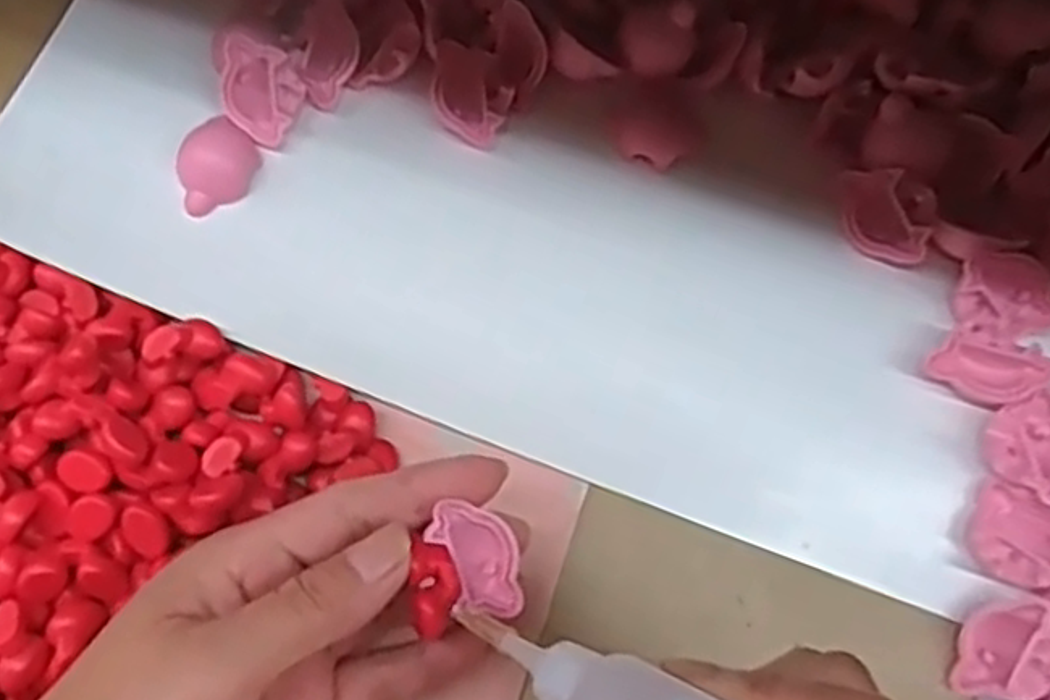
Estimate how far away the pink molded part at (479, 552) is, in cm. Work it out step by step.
Edge pixels: (447, 499), (514, 618)
Physical size ~ 3.8 cm
Apparent size = sqrt((514 - 447)**2 + (618 - 499)**2) = 137 px
Focal length ~ 1040 px
Depth = focal length * physical size / apparent size = 1040 * 3.8 / 137 = 28.8 cm
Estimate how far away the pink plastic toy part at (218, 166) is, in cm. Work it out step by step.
Edge pixels: (179, 180), (256, 144)
Physical size ~ 3.0 cm
Apparent size = sqrt((256 - 179)**2 + (180 - 144)**2) = 85 px
Depth = focal length * physical size / apparent size = 1040 * 3.0 / 85 = 36.7 cm
